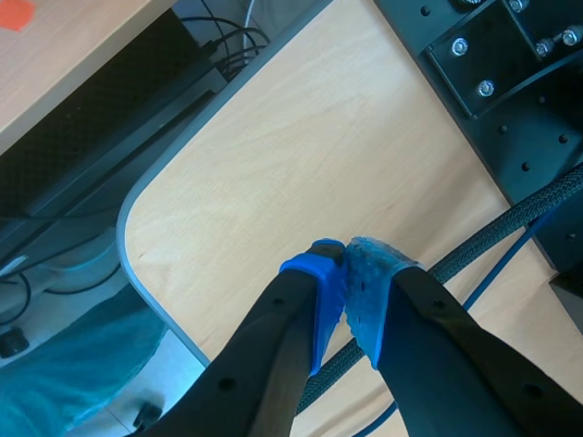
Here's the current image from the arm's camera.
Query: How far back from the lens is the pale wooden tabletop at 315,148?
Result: 28.9 centimeters.
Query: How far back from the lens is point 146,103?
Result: 44.1 centimeters.
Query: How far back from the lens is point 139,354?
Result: 70.1 centimeters.
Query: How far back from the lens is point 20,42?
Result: 29.1 centimeters.
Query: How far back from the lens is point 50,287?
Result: 100.7 centimeters.
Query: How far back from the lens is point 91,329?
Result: 68.2 centimeters.
